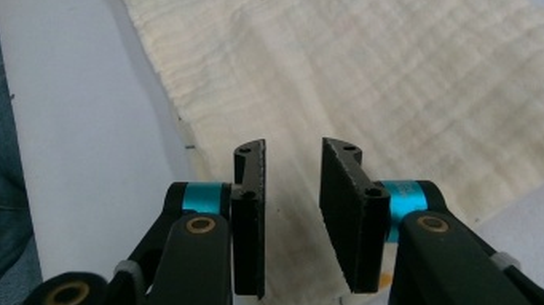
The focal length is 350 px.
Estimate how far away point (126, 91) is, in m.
0.162
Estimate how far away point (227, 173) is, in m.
0.122
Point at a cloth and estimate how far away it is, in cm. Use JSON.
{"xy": [367, 61], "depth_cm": 13.8}
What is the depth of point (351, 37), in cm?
14.4
